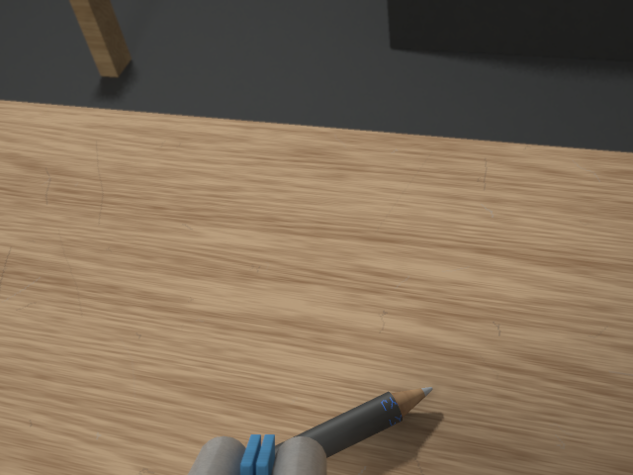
Q: How far into the scene is the point at (369, 196), counting from the camera in metres? Answer in a sentence.
A: The distance from the camera to the point at (369, 196) comes out to 0.302 m.
Q: Which one is farther, camera-wise: the pen at (363, 421) or the point at (281, 92)? Answer in a sentence.
A: Measured from the camera, the farther of the pen at (363, 421) and the point at (281, 92) is the point at (281, 92).
Q: How far is the point at (522, 85) from where the picture was taken in metres? Answer in a sentence.
A: From the viewpoint of this photo, the point at (522, 85) is 1.697 m away.
Q: how far is the point at (105, 132) from the pen at (363, 421) in real life
In metres, please. Answer in a sentence.
A: The 3D distance between the pen at (363, 421) and the point at (105, 132) comes to 0.203 m.
Q: I'd like the distance from the camera to the point at (261, 51). In metres, please. Answer in a sentence.
A: In camera coordinates, the point at (261, 51) has a depth of 1.926 m.
